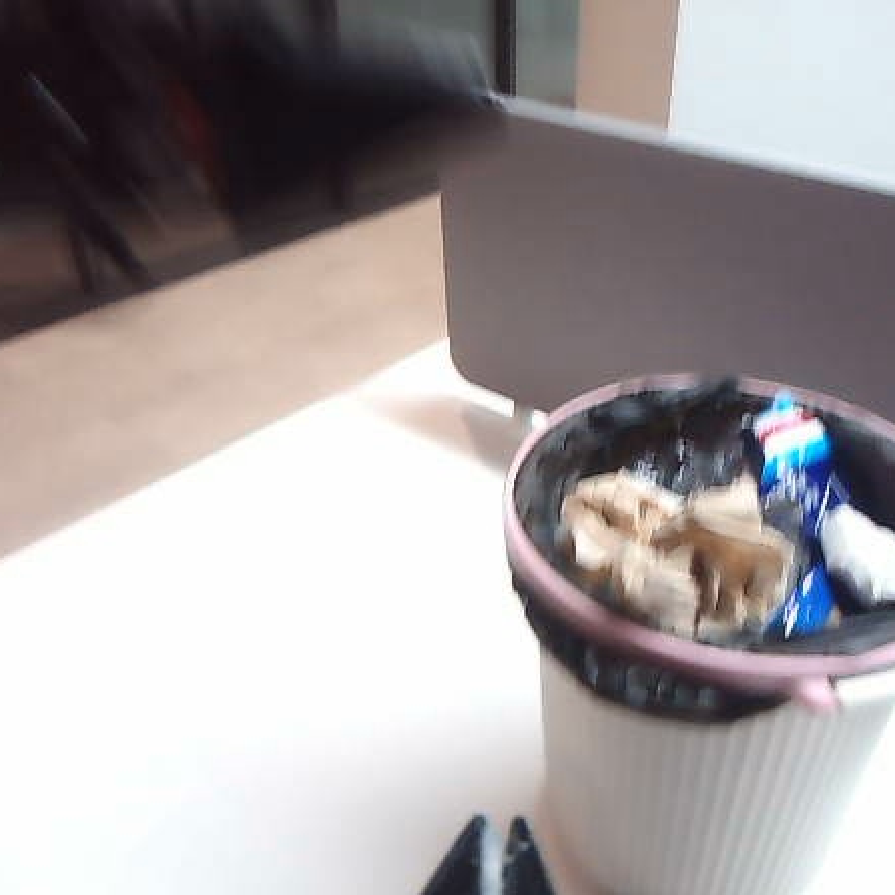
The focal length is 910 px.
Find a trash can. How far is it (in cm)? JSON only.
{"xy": [701, 763], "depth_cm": 43.4}
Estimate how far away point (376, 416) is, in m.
1.037
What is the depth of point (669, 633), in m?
0.392
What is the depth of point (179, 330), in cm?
290.7
